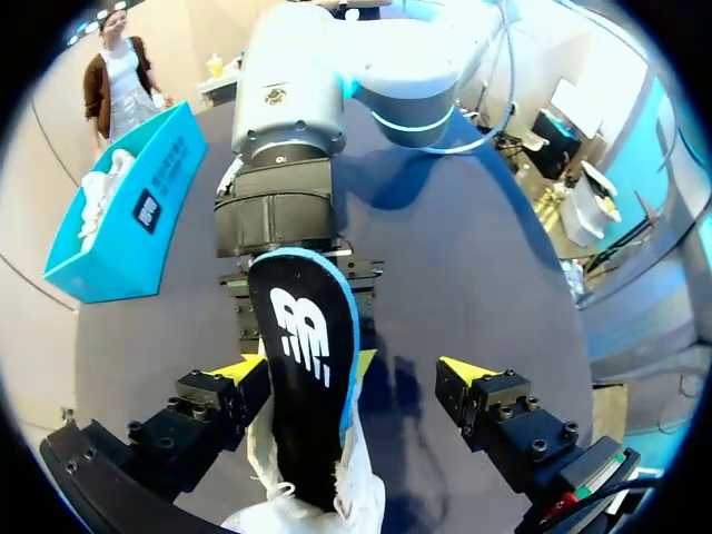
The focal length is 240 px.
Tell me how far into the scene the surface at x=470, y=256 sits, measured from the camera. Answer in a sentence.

The range from the camera to the surface at x=470, y=256 is 28.7cm.

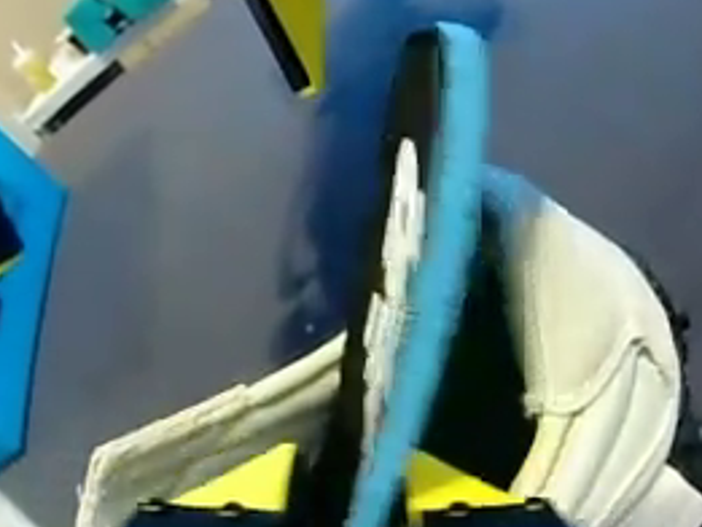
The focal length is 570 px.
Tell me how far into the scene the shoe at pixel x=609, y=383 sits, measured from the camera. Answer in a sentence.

The range from the camera to the shoe at pixel x=609, y=383 is 9.2cm.

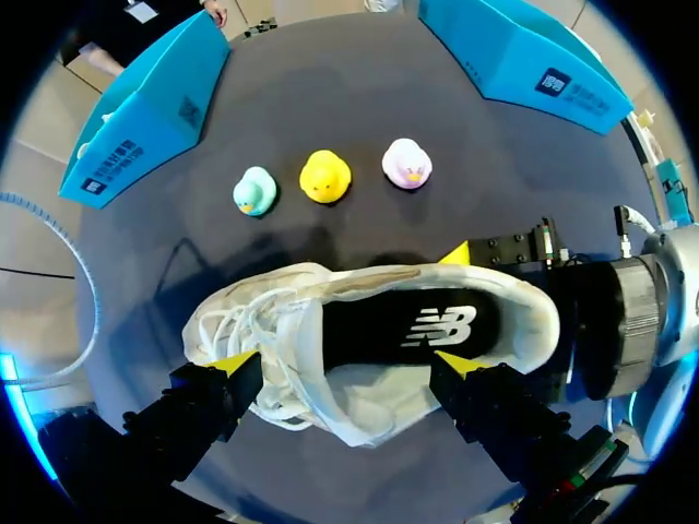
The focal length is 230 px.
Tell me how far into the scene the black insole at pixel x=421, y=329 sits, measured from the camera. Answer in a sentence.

The range from the camera to the black insole at pixel x=421, y=329 is 16.4cm.

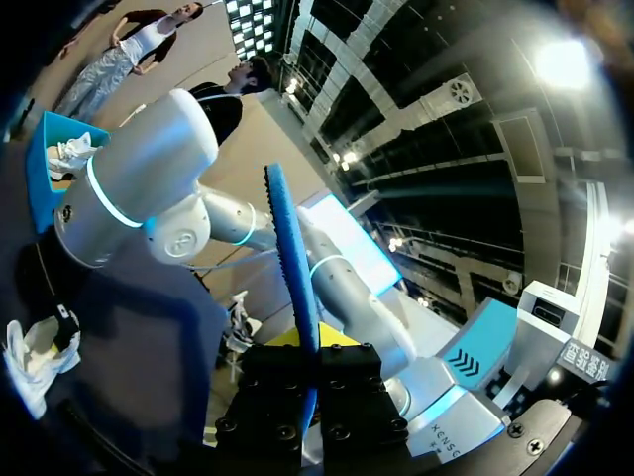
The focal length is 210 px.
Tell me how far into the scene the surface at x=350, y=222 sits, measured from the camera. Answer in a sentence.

The range from the camera to the surface at x=350, y=222 is 188.7cm.

